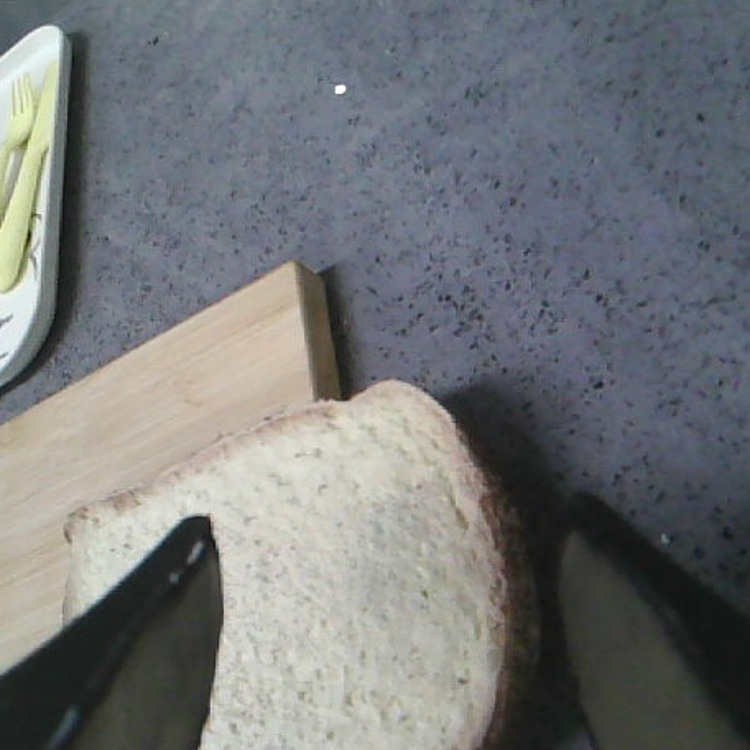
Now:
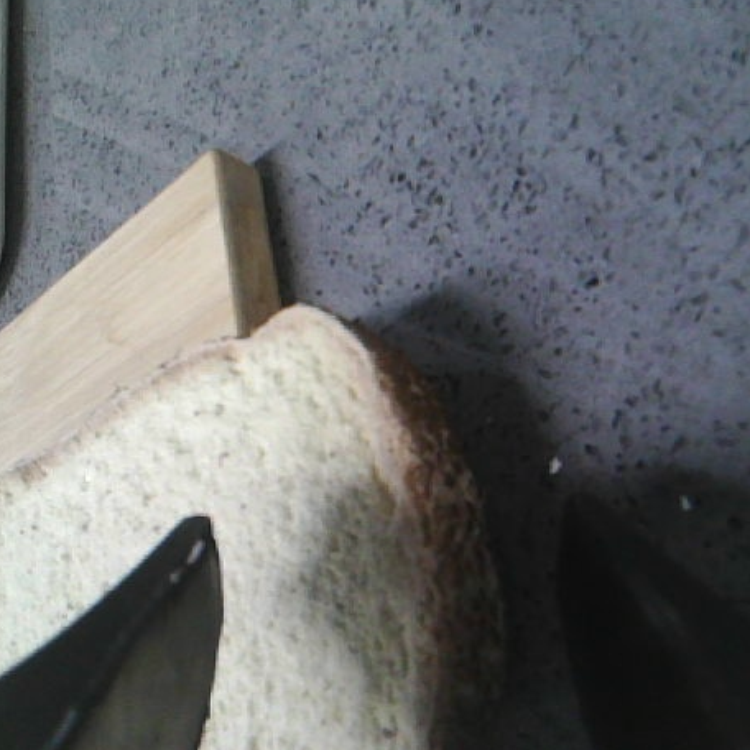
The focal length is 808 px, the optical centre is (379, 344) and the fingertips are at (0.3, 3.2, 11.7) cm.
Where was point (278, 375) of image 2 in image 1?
[372, 429]
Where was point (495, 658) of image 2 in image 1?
[536, 634]
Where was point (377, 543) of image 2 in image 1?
[455, 549]
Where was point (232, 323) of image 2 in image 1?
[310, 393]
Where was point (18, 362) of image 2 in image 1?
[85, 416]
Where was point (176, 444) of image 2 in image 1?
[278, 478]
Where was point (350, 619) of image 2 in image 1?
[433, 603]
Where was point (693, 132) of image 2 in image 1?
[672, 291]
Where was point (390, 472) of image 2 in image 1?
[466, 499]
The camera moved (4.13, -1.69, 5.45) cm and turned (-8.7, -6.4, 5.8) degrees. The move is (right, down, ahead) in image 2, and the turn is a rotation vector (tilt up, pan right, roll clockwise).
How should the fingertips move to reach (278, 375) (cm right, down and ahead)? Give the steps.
In image 1: (372, 429)
Lens distortion: small
With the camera's turn undone = (372, 429) rotated by (8.7, 6.4, -5.8) degrees = (465, 302)
Shift in x = 465 - 278 = 187 px
Pixels from centre = 465 - 379 = 86 px
Depth = (focal length * move right - pixels from centre * move ahead) / shift = (808 * 4.13 - 86 * 5.45) / 187 = (3337.04 - 468.7) / 187 = 2868.34 / 187 = 15.3 cm
Right of the camera = (x - centre x) * depth / focal length = (278 - 379) * 15.3 / 808 = -1.9 cm
Down from the camera = (y - centre y) * depth / focal length = (375 - 344) * 15.3 / 808 = 0.6 cm
Offset = (right, down, depth) - fingertips = (-1.9, 0.6, 15.3) - (0.3, 3.2, 11.7) = (-2.2, -2.6, 3.6) cm
Is that point where the fingertips would close? no
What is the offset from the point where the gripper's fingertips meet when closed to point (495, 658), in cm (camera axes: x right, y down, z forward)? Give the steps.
In image 1: (536, 634)
Lens distortion: small
With the camera's turn undone = (536, 634) rotated by (8.7, 6.4, -5.8) degrees = (646, 487)
Shift in y = 487 - 658 = -171 px
Pixels from centre = 487 - 344 = 143 px
Depth = (focal length * move down - pixels from centre * move ahead) / shift = (808 * (-1.69) - 143 * 5.45) / (-171) = (-1365.52 - 779.35) / (-171) = -2144.87 / (-171) = 12.5 cm
Right of the camera = (x - centre x) * depth / focal length = (495 - 379) * 12.5 / 808 = 1.8 cm
Down from the camera = (y - centre y) * depth / focal length = (658 - 344) * 12.5 / 808 = 4.9 cm
Offset = (right, down, depth) - fingertips = (1.8, 4.9, 12.5) - (0.3, 3.2, 11.7) = (1.5, 1.7, 0.8) cm
Is that point where the fingertips would close? no
